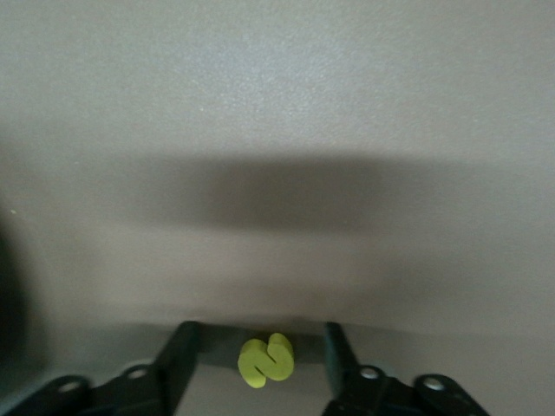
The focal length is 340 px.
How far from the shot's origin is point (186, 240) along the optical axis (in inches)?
5.58

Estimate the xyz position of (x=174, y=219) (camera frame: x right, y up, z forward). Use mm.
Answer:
(-44, -3, 140)

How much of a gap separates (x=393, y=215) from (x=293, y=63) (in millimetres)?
71

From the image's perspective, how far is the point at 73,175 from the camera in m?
0.14

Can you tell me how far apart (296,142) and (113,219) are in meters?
0.08

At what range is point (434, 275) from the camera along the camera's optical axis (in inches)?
5.58

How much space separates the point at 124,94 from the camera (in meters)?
0.13

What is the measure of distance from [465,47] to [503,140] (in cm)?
3.8

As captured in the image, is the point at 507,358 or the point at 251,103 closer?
the point at 251,103

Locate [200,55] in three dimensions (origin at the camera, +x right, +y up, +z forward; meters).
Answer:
(-0.030, 0.059, 0.125)

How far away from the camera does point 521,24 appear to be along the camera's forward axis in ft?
0.39

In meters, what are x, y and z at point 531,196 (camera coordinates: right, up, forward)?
(0.100, 0.006, 0.133)

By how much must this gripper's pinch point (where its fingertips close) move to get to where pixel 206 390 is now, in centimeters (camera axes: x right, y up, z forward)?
(-2.4, -2.2, -0.6)

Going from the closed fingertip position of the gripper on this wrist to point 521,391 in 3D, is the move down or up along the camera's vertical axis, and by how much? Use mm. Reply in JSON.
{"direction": "down", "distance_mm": 20}

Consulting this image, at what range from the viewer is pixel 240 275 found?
0.474 feet

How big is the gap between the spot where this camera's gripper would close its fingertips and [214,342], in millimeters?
23

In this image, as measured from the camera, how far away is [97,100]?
130 mm

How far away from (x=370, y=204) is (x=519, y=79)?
0.07 meters

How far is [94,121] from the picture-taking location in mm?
132

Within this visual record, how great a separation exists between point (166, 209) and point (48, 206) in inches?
2.00

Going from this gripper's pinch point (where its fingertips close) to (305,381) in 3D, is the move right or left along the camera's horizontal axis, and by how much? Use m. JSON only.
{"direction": "right", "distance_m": 0.022}

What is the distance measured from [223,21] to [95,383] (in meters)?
0.17

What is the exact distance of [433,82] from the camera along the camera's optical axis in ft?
0.41
